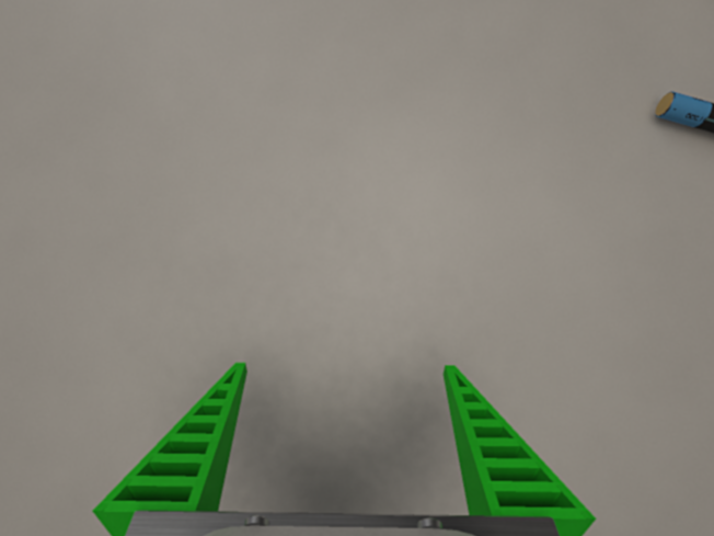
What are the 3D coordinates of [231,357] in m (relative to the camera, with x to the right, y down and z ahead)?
(-0.054, 0.039, 0.173)

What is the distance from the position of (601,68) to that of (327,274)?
0.151 meters

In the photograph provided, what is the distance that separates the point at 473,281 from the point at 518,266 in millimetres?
20

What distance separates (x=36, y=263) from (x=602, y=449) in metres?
0.257

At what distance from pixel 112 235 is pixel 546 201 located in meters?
0.191

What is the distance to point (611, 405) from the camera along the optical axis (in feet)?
0.573

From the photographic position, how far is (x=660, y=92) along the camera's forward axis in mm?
184

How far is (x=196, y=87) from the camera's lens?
7.12 inches

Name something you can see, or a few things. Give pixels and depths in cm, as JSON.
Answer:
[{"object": "battery", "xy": [699, 114], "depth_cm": 17.4}]

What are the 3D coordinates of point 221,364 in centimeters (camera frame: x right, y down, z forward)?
(-5.9, 4.2, 17.3)

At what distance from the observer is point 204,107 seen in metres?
0.180

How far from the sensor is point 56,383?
6.74 inches

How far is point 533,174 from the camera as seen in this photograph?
181 millimetres

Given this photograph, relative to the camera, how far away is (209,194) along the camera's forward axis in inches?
7.00

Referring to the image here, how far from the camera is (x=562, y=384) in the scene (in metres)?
0.175
